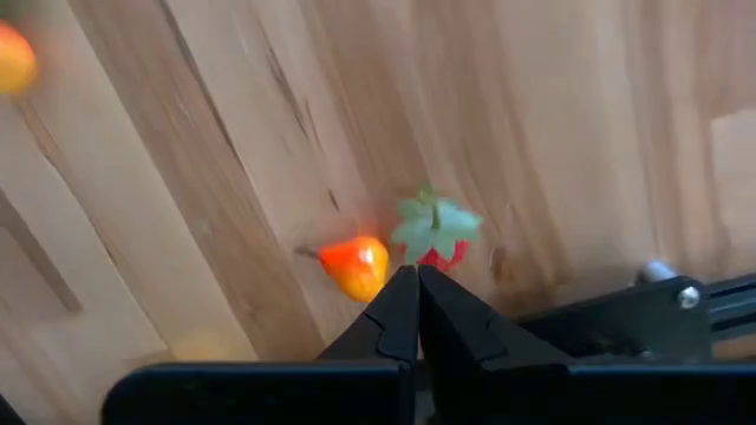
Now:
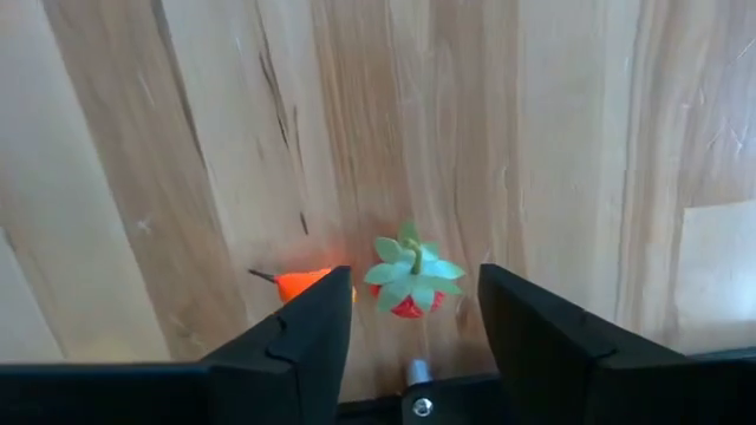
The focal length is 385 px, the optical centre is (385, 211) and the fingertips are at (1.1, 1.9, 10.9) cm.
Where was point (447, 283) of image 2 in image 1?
[467, 232]
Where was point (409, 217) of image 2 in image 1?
[425, 179]
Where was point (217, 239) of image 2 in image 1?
[265, 229]
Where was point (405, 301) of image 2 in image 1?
[429, 253]
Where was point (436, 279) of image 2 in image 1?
[456, 229]
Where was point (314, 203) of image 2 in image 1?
[340, 182]
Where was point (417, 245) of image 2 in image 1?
[434, 202]
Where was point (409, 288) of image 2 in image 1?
[431, 241]
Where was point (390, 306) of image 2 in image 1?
[416, 260]
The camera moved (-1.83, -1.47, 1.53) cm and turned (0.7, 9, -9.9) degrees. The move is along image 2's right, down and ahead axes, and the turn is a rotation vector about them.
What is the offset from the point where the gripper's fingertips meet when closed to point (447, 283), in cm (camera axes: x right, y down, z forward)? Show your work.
Match in image 1: (467, 232)
Lens distortion: small
Without the rotation = (467, 232) rotated by (-0.7, -9, 9.9) degrees = (401, 245)
Shift in x = 401 − 447 = -46 px
Pixels from centre = 401 − 385 = 16 px
Depth = (focal length × move right − pixels from centre × move ahead) / shift = (385 × (-1.83) − 16 × 1.53) / (-46) = (-704.55 − 24.48) / (-46) = -729.03 / (-46) = 15.8 cm
Right of the camera = (x − centre x) × depth / focal length = (447 − 385) × 15.8 / 385 = 2.5 cm
Down from the camera = (y − centre y) × depth / focal length = (283 − 211) × 15.8 / 385 = 3.0 cm
From the fingertips = (right, down, depth) − fingertips = (2.5, 3.0, 15.8) − (1.1, 1.9, 10.9) = (1.4, 1.1, 4.9) cm
Between the fingers? no
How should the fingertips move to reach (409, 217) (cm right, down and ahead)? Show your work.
Match in image 1: (425, 179)
Lens distortion: small
Without the rotation = (425, 179) rotated by (-0.7, -9, 9.9) degrees = (369, 186)
Shift in x = 369 − 409 = -40 px
Pixels from centre = 369 − 385 = -16 px
Depth = (focal length × move right − pixels from centre × move ahead) / shift = (385 × (-1.83) − (-16) × 1.53) / (-40) = (-704.55 − (-24.48)) / (-40) = -680.07 / (-40) = 17.0 cm
Right of the camera = (x − centre x) × depth / focal length = (409 − 385) × 17.0 / 385 = 1.1 cm
Down from the camera = (y − centre y) × depth / focal length = (217 − 211) × 17.0 / 385 = 0.3 cm
From the fingertips = (right, down, depth) − fingertips = (1.1, 0.3, 17.0) − (1.1, 1.9, 10.9) = (0.0, -1.6, 6.1) cm
Between the fingers? no
